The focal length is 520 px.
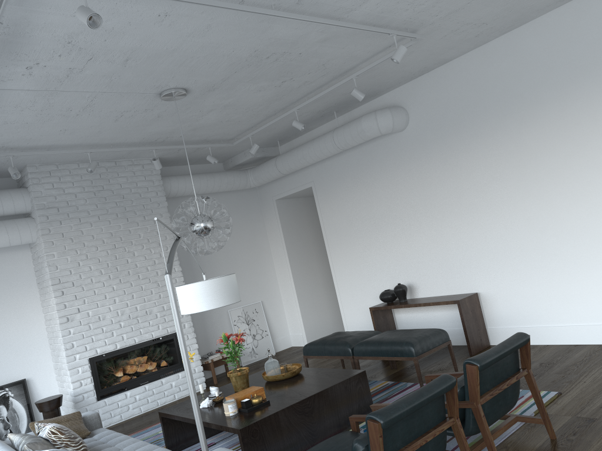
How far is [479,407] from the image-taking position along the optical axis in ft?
9.69

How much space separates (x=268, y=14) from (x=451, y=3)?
1.66m

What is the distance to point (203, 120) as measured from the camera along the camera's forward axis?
19.6ft

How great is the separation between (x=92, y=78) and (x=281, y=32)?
1.55 m

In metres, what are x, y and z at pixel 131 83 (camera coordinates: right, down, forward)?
(-1.44, -1.21, 4.41)

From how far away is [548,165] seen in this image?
5.19 metres

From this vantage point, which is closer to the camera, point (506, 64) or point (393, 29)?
point (393, 29)

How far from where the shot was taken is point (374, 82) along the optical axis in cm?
599

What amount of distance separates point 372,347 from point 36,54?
3887 mm

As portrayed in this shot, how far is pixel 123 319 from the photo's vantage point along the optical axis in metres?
6.48

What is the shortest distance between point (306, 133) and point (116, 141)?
2.86 metres

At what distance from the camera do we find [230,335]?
187 inches

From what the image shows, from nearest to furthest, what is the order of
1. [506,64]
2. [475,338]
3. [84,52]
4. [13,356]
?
[84,52]
[506,64]
[475,338]
[13,356]

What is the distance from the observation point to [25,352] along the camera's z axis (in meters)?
6.27

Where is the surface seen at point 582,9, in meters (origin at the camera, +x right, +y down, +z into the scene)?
(2.57, -1.98, 4.77)

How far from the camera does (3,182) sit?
646 centimetres

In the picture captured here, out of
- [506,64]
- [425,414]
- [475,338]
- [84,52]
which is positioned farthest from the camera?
[475,338]

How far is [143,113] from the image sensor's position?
17.2 feet

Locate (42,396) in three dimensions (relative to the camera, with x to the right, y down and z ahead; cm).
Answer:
(-312, 207, 630)

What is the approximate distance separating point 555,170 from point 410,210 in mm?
1843

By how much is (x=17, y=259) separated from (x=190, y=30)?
4217mm

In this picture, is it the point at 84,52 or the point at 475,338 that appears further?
the point at 475,338

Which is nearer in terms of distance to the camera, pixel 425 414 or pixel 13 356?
pixel 425 414
